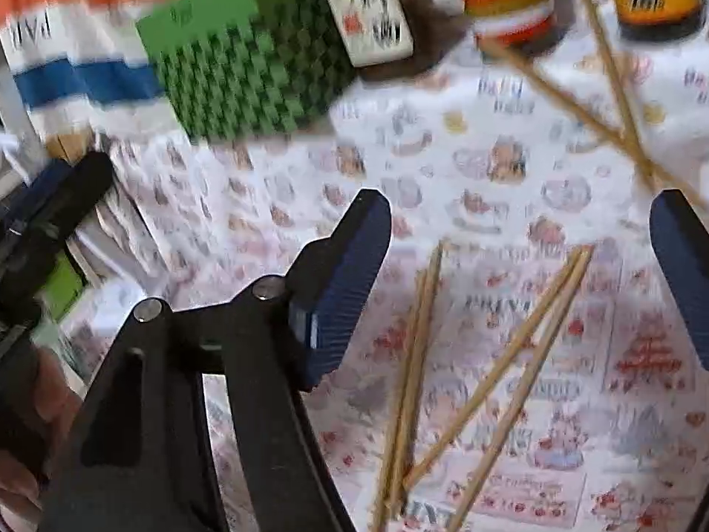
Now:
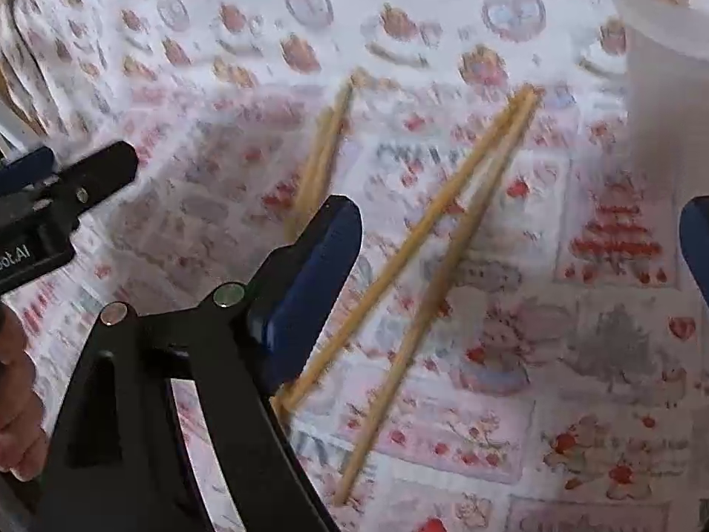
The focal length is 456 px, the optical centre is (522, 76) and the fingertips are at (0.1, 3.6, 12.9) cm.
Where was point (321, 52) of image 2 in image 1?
[413, 224]
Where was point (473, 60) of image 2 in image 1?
[537, 227]
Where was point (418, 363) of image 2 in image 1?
[504, 451]
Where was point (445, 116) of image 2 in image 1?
[517, 272]
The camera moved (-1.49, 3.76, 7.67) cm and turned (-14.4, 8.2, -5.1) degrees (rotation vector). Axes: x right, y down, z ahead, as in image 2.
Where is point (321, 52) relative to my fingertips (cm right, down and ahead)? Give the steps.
In image 1: (413, 224)
Lens distortion: too large to triangulate
Depth ≈ 28.7 cm
Right of the camera ≈ -13.6 cm
Down from the camera ≈ -1.6 cm
Offset = (right, down, depth) - fingertips = (-13.6, -1.6, 28.7) - (0.1, 3.6, 12.9) = (-13.7, -5.2, 15.8) cm
Is that point where the fingertips would close? no
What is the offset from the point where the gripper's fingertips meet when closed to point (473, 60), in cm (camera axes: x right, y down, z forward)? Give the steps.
In image 1: (537, 227)
Lens distortion: too large to triangulate
Depth ≈ 27.9 cm
Right of the camera = (x - centre x) × depth / focal length = (473 - 522) × 27.9 / 456 = -3.0 cm
Down from the camera = (y - centre y) × depth / focal length = (60 - 76) × 27.9 / 456 = -1.0 cm
Offset = (right, down, depth) - fingertips = (-3.0, -1.0, 27.9) - (0.1, 3.6, 12.9) = (-3.1, -4.6, 15.0) cm
Is that point where the fingertips would close? no
